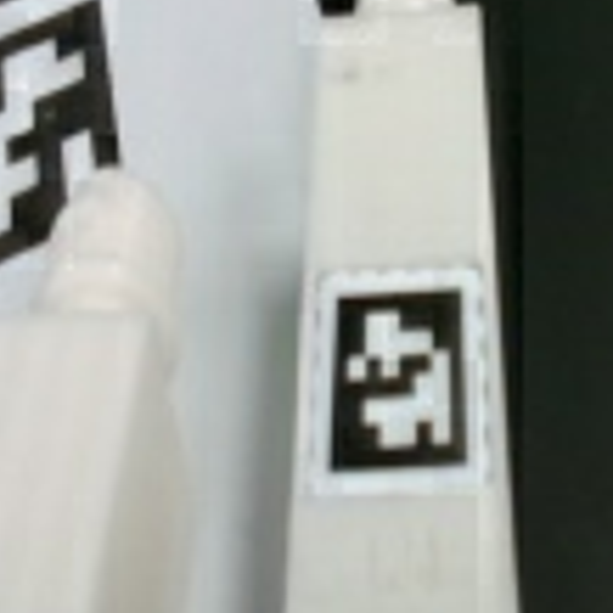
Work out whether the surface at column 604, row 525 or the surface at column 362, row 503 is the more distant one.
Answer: surface at column 604, row 525
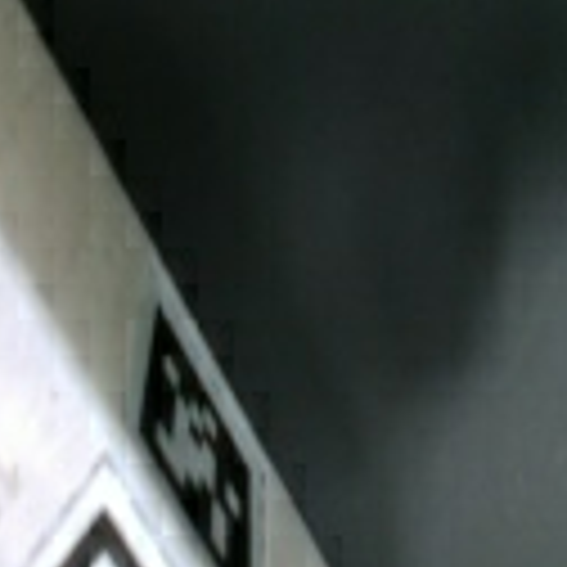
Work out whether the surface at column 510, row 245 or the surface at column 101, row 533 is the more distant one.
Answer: surface at column 510, row 245
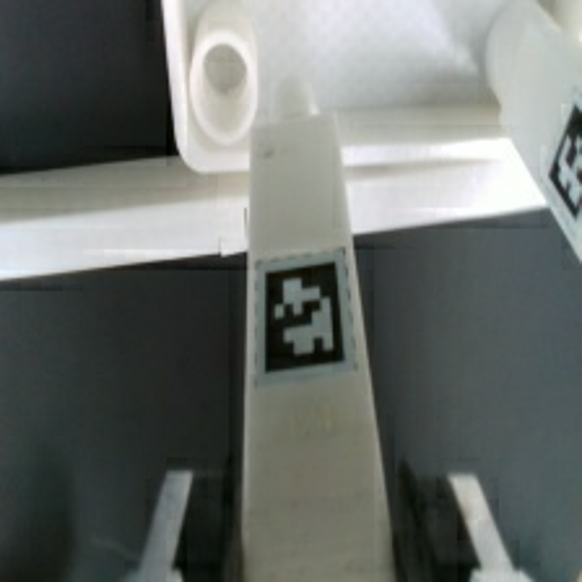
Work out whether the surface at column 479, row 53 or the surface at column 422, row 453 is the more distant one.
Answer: surface at column 422, row 453
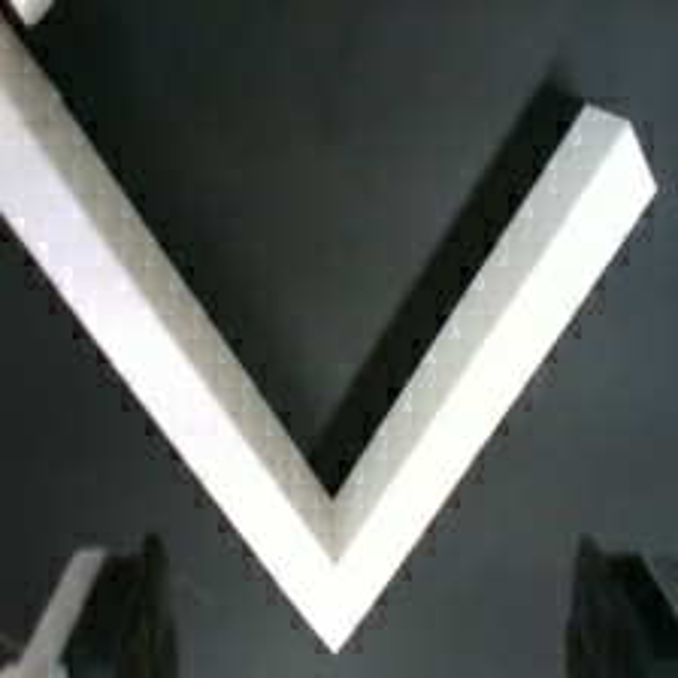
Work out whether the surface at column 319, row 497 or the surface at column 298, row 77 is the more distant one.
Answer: surface at column 319, row 497
